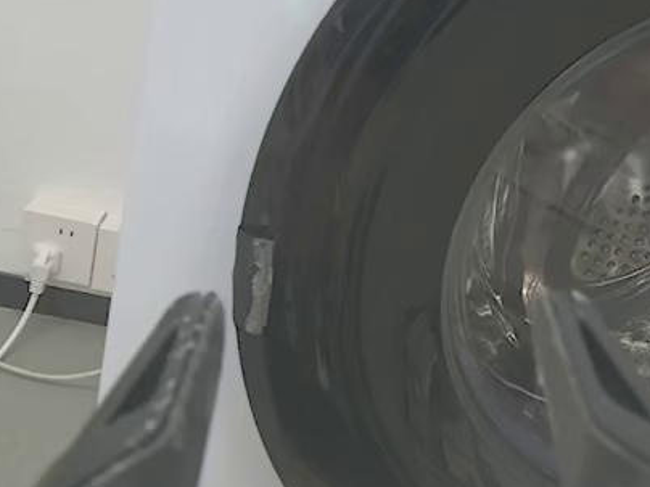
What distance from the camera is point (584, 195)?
395 millimetres

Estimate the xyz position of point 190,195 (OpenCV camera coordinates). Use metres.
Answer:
(-0.060, -0.022, 0.366)

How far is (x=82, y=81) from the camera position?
3.271 feet

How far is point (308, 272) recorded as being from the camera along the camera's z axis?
0.35 metres

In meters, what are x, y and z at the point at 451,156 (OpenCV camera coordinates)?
(0.055, -0.038, 0.343)

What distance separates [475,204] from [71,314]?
0.89 meters

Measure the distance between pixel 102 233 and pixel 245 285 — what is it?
2.481 ft

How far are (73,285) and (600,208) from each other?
871mm

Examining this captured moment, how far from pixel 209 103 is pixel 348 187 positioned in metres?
0.07

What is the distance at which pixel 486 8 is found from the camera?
0.31 metres

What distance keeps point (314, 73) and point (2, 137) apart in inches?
32.75

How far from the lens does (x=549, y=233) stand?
406 mm

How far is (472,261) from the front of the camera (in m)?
0.39

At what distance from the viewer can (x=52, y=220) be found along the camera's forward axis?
1.08 meters

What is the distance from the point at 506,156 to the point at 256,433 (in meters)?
0.20

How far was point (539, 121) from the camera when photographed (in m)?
0.36

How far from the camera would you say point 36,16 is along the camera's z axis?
96.1 centimetres

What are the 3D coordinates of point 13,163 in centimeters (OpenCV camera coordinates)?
(-39.9, -10.3, 105.7)
